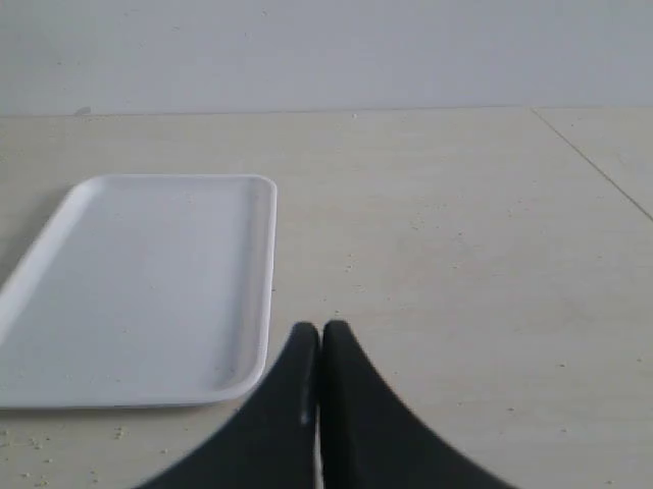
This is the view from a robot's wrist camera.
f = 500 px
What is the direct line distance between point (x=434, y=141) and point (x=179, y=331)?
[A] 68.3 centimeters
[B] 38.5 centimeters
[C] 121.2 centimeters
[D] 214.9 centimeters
B

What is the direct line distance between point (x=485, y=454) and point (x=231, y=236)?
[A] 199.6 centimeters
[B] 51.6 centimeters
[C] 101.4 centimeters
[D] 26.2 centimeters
D

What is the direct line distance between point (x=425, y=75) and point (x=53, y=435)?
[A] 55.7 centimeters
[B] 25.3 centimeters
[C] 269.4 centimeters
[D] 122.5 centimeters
A

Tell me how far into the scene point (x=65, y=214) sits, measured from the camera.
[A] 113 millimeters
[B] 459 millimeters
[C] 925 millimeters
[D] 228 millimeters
B

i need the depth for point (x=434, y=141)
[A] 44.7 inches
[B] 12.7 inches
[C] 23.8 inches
C

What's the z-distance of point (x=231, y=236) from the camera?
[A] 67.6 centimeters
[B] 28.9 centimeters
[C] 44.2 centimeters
C

